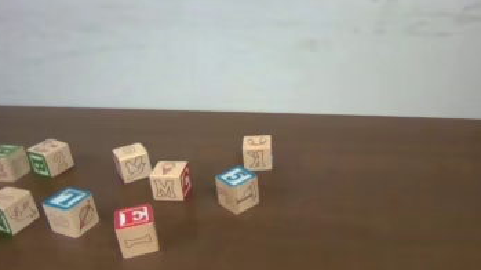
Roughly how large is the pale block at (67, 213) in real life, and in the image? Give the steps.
True size: about 4.0 cm
Edge pixels: (50, 221), (94, 203)
Size in pixels = sqrt((94 - 50)^2 + (221 - 203)^2) = 48 px
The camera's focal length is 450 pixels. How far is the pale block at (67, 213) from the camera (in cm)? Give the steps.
Distance = focal length * true size / size in pixels = 450 * 4.0 / 48 = 37.5 cm
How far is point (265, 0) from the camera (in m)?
0.565
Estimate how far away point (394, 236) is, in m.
0.393
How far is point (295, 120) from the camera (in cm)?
61.2
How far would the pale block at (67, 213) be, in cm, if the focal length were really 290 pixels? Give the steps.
Distance = focal length * true size / size in pixels = 290 * 4.0 / 48 = 24.2 cm
